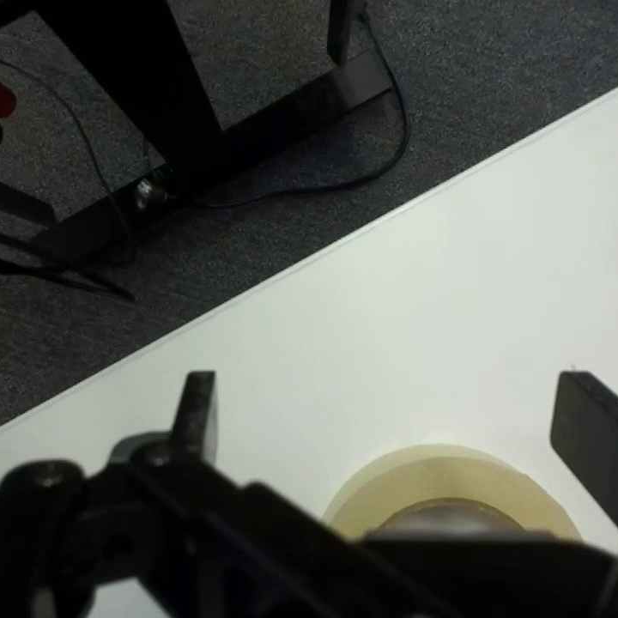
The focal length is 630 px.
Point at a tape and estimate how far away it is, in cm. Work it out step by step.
Pixel: (447, 479)
Edge pixels: (337, 492), (546, 492)
Span in the image = 546 - 337 = 209 px
Physical span: about 9.2 cm
Distance from the camera = focal length * physical span / span in the image = 630 * 9.2 / 209 = 27.7 cm
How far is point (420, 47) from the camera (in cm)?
103.6
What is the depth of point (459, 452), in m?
0.281
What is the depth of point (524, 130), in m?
1.030
